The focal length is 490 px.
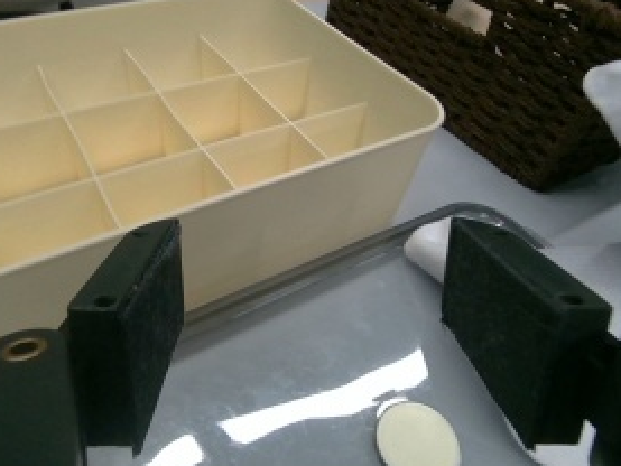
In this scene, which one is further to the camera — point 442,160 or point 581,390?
point 442,160

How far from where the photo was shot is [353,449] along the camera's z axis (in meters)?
0.209

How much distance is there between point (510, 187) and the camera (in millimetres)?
352

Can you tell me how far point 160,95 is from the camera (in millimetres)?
286

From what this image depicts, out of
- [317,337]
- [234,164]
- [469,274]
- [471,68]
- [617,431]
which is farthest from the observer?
[471,68]

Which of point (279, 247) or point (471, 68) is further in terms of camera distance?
point (471, 68)

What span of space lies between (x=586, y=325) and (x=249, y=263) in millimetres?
188

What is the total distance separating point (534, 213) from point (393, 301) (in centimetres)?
13.3

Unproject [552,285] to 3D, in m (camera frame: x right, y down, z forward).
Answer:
(0.033, 0.007, 0.070)

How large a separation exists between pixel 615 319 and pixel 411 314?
11.5cm

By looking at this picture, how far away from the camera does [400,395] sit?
0.229m

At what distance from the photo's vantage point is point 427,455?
20.7 centimetres

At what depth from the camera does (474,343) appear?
84 mm

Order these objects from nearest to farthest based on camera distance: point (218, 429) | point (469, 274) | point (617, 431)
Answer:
1. point (617, 431)
2. point (469, 274)
3. point (218, 429)

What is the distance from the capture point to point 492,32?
33.1 centimetres

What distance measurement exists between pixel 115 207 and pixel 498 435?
21.1cm

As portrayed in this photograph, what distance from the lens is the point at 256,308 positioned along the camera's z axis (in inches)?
9.85

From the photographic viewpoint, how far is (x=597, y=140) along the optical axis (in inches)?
13.43

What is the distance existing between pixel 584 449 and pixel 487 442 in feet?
0.127

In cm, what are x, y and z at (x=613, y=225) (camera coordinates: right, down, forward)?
(19.8, -0.5, 33.9)

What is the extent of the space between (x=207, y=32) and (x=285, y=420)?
27.5cm

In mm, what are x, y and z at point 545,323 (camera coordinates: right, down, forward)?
(30, 12, 67)
